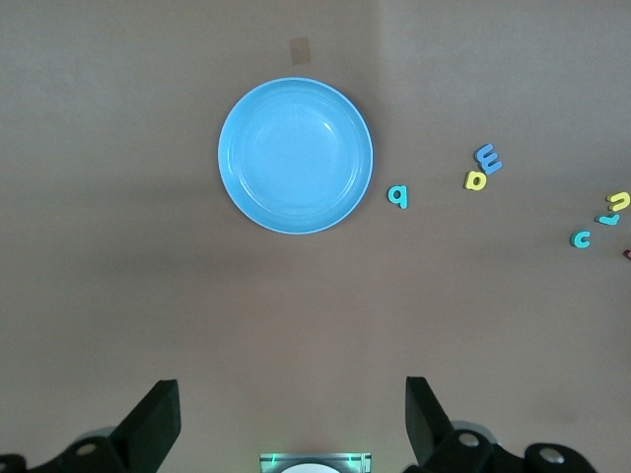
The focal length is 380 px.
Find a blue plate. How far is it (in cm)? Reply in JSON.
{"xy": [297, 147], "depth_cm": 50.2}
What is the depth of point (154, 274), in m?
0.56
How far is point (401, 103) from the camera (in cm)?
48.9
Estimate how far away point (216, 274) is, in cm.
56.0
